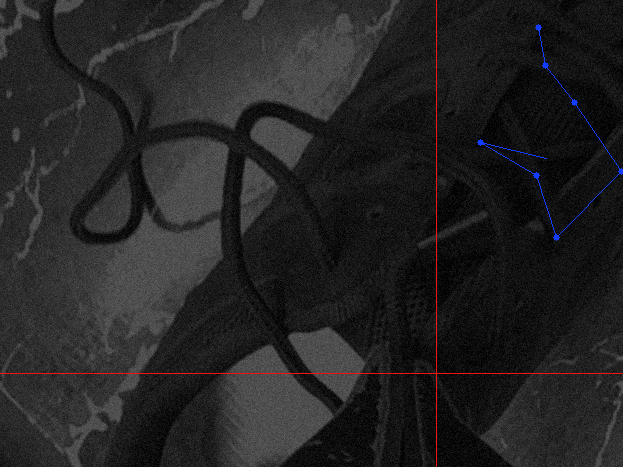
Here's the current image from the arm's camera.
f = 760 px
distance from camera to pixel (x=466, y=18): 18.9 centimetres.
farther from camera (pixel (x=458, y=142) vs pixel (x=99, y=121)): Pixel (x=99, y=121).
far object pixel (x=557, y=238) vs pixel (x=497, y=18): Pixel (x=497, y=18).
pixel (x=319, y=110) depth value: 27.1 centimetres.
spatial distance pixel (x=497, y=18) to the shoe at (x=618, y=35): 2.9 centimetres.
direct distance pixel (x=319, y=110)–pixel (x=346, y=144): 8.6 centimetres.
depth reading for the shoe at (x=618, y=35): 17.3 centimetres.
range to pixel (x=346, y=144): 18.8 centimetres.
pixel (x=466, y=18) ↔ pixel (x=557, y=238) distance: 6.5 centimetres.
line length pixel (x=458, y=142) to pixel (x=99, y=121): 17.0 centimetres.
